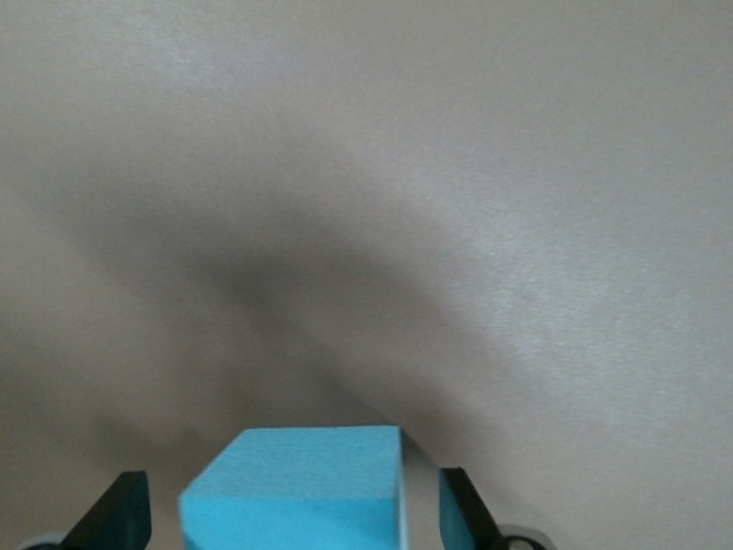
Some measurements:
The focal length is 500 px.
depth of the teal-blue block	12 cm.
